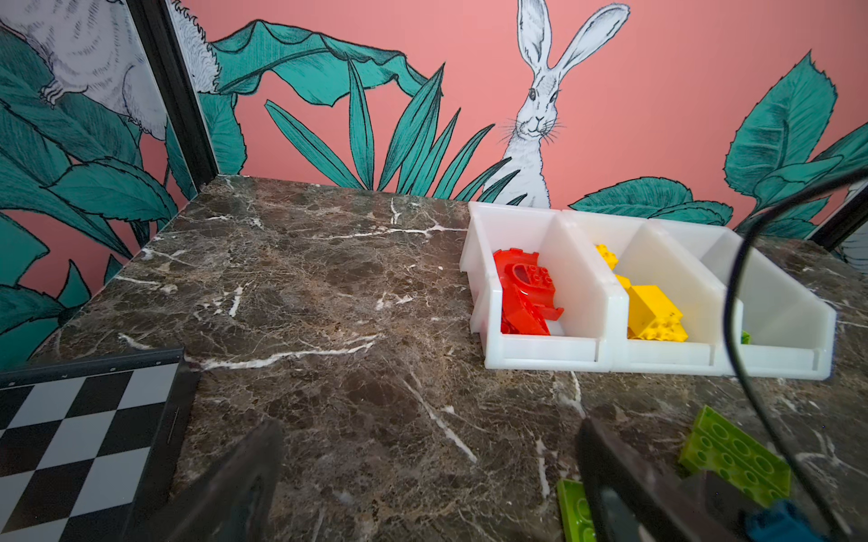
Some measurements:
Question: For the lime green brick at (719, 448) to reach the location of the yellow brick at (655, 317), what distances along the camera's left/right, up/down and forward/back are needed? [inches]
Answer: Left by 1.3 in, up by 4.0 in and forward by 1.1 in.

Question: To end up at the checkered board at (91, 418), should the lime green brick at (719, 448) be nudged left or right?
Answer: Left.

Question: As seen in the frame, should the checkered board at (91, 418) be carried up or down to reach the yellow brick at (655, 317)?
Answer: Up.

